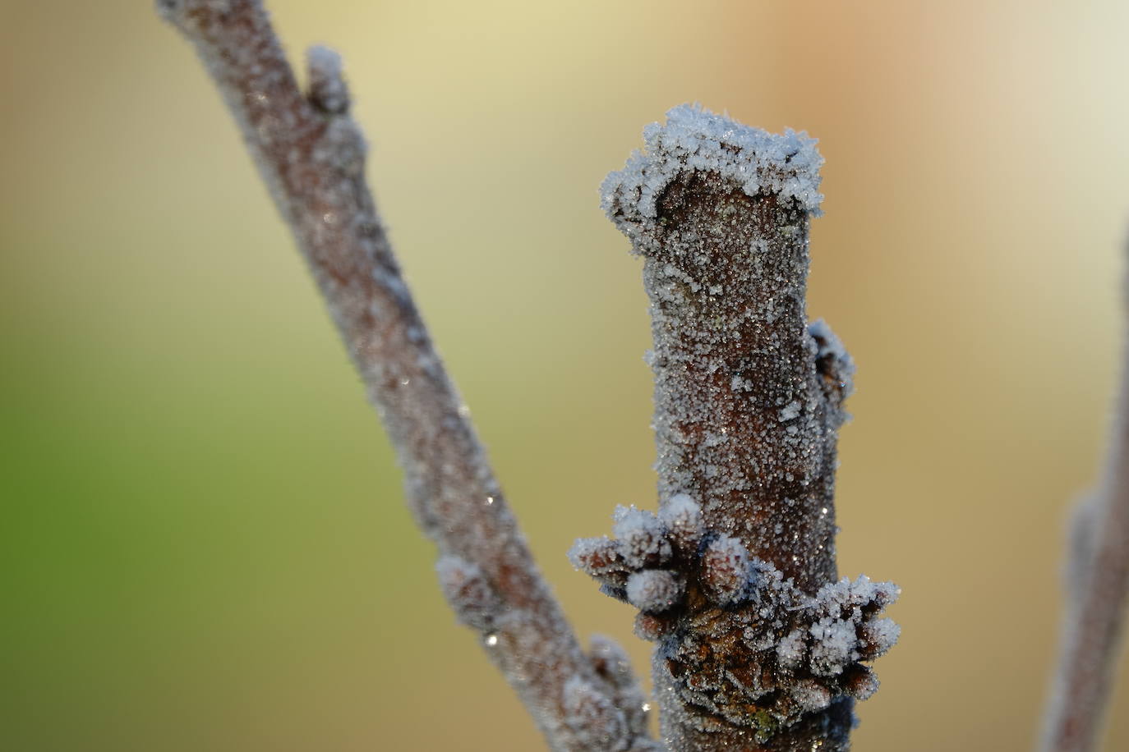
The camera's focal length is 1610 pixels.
**Question:** How far does the camera sit from the frosted bud at (467, 592)?
Options: 0.053 m | 0.098 m
**Answer:** 0.098 m

**Question:** How far does the camera sit from the surface at (790, 190)?
Options: 0.063 m | 0.214 m | 0.116 m
**Answer:** 0.116 m

**Question:** How far does the camera sit from the surface at (717, 261)?
Options: 0.055 m | 0.118 m
**Answer:** 0.118 m

**Question:** How far does the camera sit from the knot on branch?
Options: 0.025 m | 0.011 m | 0.119 m | 0.055 m
**Answer:** 0.119 m

**Question:** How far does the camera sit from the surface at (656, 165)?
Options: 0.257 m | 0.378 m | 0.118 m | 0.174 m
**Answer:** 0.118 m

**Question:** How far does the camera sit from the surface at (780, 275)?
Options: 0.119 m | 0.184 m
**Answer:** 0.119 m

**Question:** Q: distance between the knot on branch at (739, 621) and the frosted bud at (467, 592)?
Options: 0.029 m | 0.006 m | 0.061 m | 0.013 m
**Answer:** 0.029 m

